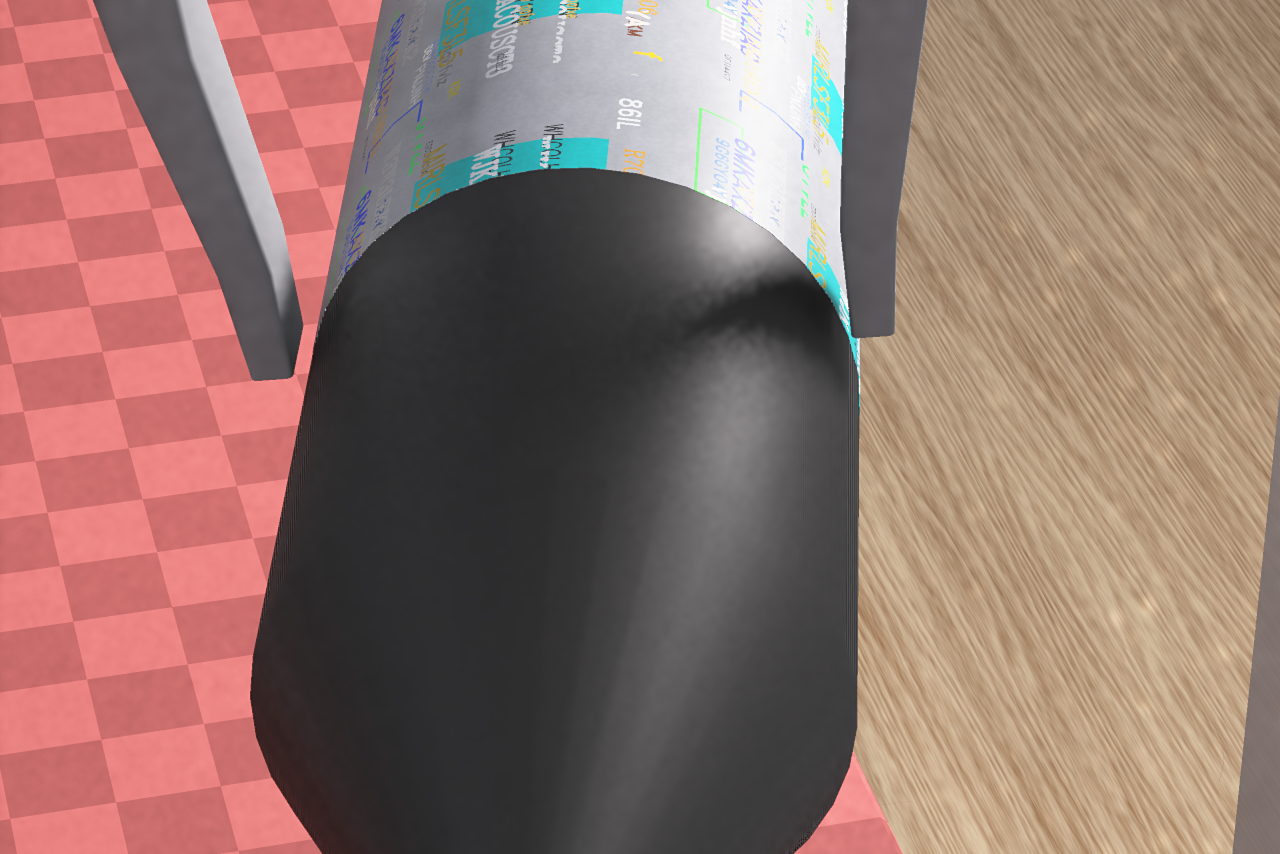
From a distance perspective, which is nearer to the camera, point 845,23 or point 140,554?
point 845,23

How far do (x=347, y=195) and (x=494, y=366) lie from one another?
0.095m

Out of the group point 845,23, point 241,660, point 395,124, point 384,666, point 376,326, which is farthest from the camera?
point 241,660

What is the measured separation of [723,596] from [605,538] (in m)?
0.018

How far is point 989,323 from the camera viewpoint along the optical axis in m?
2.613

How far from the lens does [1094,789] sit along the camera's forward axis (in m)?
2.210

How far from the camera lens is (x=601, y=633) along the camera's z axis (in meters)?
0.550

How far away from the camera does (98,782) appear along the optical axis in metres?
0.974

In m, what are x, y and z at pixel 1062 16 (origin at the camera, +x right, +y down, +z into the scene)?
(0.310, -0.301, 2.970)

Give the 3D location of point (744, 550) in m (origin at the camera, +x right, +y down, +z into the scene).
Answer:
(0.015, 0.017, 0.564)

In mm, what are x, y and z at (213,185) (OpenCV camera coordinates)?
(-65, -37, 617)

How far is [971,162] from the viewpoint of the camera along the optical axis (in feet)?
9.150

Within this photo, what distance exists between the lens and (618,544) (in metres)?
0.556

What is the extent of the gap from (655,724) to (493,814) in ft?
0.086

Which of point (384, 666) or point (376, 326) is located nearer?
point (384, 666)

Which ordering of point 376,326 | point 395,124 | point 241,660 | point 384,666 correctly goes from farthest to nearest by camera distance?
point 241,660
point 395,124
point 376,326
point 384,666

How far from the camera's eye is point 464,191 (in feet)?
2.050

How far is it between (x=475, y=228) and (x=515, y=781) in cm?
10.8

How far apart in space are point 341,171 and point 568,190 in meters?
0.610

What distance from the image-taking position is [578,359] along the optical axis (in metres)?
0.581

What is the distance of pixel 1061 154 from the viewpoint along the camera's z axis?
2.798 m

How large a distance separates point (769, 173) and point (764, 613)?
10.2cm
